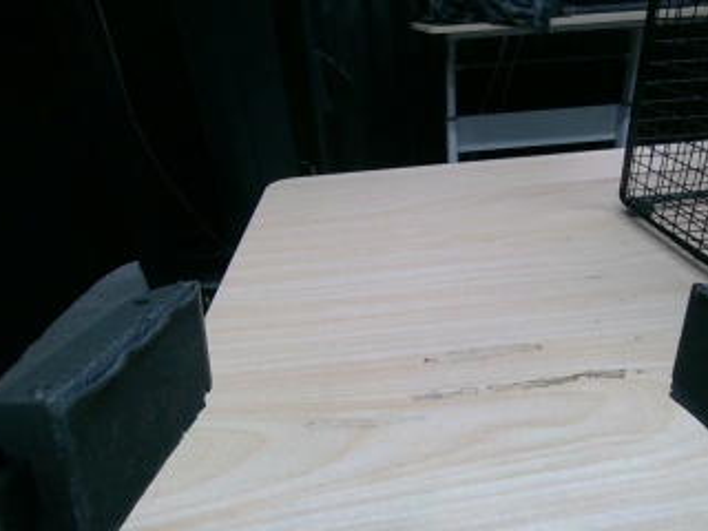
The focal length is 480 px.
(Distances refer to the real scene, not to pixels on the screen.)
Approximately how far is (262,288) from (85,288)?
4.302 ft

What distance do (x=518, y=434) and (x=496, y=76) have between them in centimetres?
192.7

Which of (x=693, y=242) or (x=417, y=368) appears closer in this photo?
(x=417, y=368)

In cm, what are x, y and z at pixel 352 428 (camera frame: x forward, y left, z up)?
(20.3, 0.0, -6.9)

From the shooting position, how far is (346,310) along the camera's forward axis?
28.5cm

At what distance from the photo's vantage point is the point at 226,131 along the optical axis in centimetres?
136.3

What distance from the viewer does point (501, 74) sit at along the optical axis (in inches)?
72.89

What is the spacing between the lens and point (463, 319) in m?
0.261

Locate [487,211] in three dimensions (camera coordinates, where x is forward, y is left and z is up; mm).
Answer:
(388, -111, 45)

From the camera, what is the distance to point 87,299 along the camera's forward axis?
4.681ft

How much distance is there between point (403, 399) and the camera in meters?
0.213

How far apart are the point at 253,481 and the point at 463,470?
0.080 meters

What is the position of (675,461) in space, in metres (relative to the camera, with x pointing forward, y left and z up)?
(0.163, -0.117, -0.071)

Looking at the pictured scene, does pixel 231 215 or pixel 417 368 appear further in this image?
pixel 231 215

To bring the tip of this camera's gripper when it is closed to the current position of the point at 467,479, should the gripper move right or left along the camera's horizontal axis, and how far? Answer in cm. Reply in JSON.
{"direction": "right", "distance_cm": 2.2}

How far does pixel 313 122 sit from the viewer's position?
158.4 cm

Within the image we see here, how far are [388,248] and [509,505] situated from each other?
216 mm

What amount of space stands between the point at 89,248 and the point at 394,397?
1.470m

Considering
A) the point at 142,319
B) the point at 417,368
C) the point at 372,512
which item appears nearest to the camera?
the point at 142,319

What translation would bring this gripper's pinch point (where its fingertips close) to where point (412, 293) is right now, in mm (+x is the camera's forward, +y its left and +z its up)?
(179, -16, -9)

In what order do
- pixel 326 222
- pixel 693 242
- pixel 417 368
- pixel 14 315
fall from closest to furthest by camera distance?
pixel 417 368 < pixel 693 242 < pixel 326 222 < pixel 14 315

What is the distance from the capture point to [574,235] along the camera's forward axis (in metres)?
0.331

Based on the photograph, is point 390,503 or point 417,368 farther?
point 417,368

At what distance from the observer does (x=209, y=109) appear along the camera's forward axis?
1341mm

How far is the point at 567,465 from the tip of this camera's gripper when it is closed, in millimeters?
105

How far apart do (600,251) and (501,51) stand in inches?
69.69

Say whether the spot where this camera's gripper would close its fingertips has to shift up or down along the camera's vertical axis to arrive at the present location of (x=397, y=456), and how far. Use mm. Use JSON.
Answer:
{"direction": "down", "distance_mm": 67}
